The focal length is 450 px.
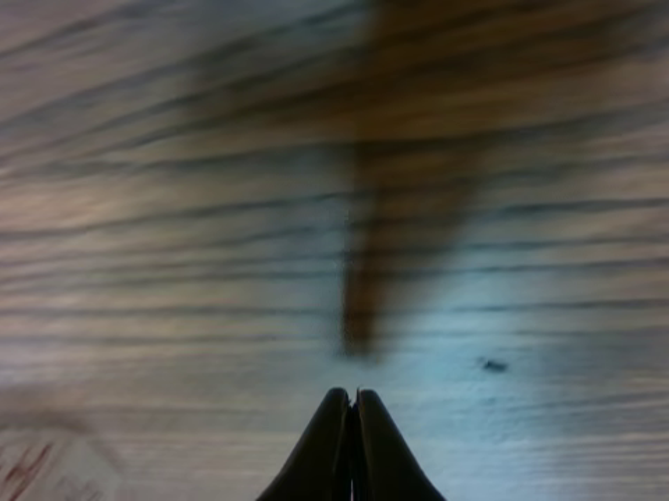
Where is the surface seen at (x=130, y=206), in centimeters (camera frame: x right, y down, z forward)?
(-3.7, -0.8, 8.3)

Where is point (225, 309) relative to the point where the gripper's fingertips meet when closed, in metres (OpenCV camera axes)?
(-0.026, -0.022, 0.002)

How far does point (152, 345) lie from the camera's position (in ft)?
0.357

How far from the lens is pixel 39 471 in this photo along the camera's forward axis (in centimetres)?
13.6

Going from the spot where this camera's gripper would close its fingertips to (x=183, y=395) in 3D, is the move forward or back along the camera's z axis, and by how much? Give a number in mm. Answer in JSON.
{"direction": "forward", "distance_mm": 26}

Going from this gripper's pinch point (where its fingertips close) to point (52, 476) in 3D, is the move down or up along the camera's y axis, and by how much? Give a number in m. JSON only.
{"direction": "down", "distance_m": 0.033}

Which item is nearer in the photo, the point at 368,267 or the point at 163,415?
the point at 368,267

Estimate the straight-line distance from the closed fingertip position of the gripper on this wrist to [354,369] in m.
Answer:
0.011

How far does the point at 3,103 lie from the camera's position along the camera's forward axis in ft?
0.240

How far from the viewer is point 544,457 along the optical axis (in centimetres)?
11.5

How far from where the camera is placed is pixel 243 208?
79 millimetres

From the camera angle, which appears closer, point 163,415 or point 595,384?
point 595,384

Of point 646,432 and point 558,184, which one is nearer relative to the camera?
point 558,184

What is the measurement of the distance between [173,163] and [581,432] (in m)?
0.108

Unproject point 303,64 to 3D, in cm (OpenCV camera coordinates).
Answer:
(-0.4, -2.6, 6.2)

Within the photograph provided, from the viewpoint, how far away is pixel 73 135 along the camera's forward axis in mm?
75

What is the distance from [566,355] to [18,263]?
0.379 ft

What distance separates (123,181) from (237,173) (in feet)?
0.070

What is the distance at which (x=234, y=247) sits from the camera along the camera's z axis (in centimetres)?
8.5

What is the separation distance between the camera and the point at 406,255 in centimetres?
8.0

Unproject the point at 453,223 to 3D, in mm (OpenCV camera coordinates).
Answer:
(20, -5, 75)

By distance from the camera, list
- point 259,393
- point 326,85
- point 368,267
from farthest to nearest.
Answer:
point 259,393 > point 368,267 > point 326,85

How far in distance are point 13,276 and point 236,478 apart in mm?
93

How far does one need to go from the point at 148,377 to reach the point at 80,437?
49mm

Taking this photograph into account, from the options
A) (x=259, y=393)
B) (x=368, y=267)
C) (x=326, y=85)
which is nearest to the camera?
(x=326, y=85)

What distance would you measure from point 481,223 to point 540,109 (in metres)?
0.020

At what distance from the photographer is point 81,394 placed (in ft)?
0.422
